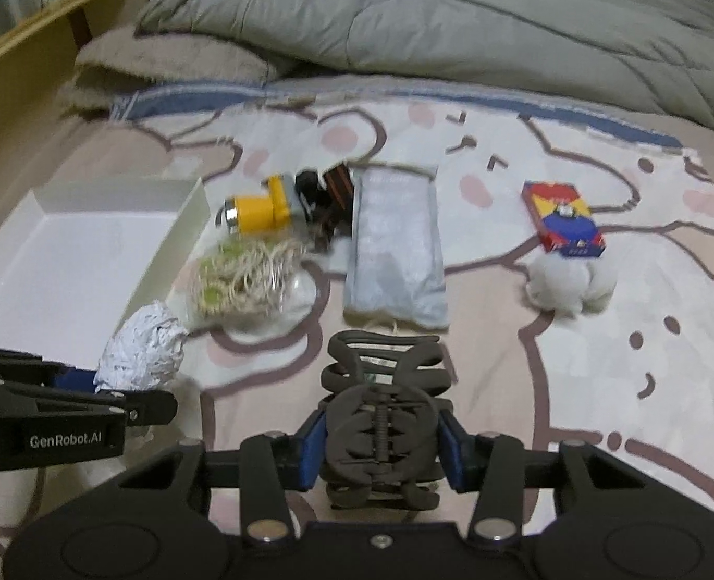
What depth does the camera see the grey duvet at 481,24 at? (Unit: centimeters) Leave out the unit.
51.5
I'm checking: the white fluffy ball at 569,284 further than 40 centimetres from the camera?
no
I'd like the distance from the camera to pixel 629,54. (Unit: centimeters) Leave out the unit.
45.6
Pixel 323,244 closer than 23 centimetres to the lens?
no
